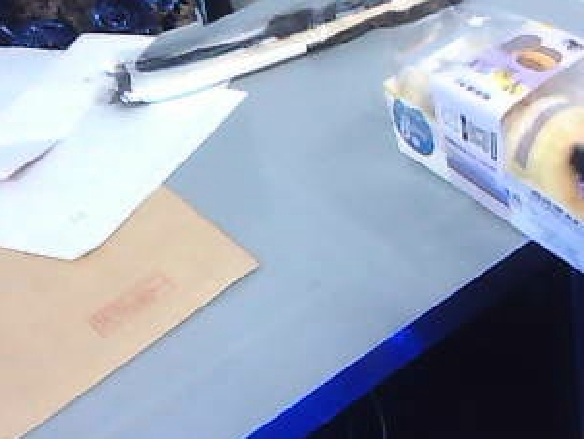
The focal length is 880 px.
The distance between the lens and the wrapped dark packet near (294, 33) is 512 mm.
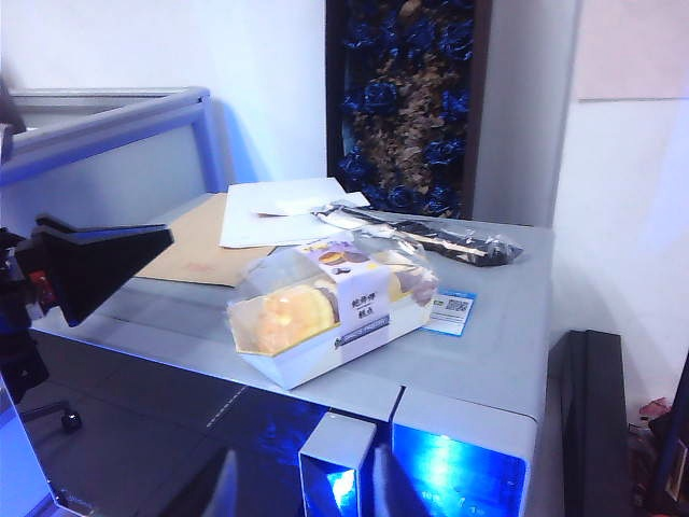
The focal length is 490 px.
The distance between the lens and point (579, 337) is 661 mm.
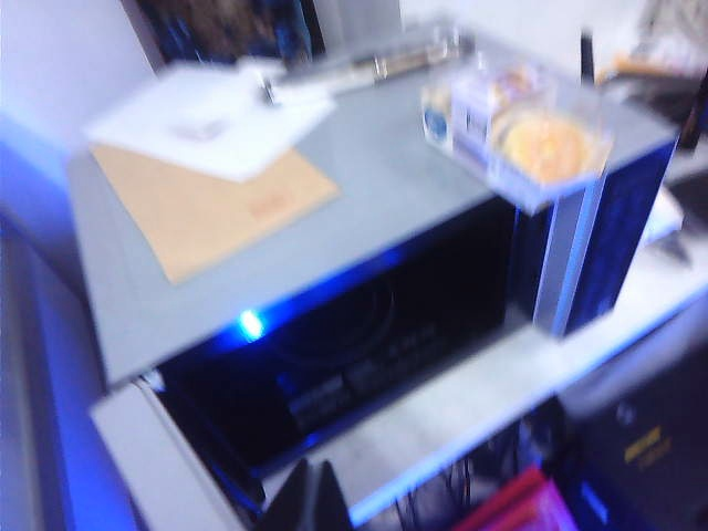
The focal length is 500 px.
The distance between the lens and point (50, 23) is 640 mm.
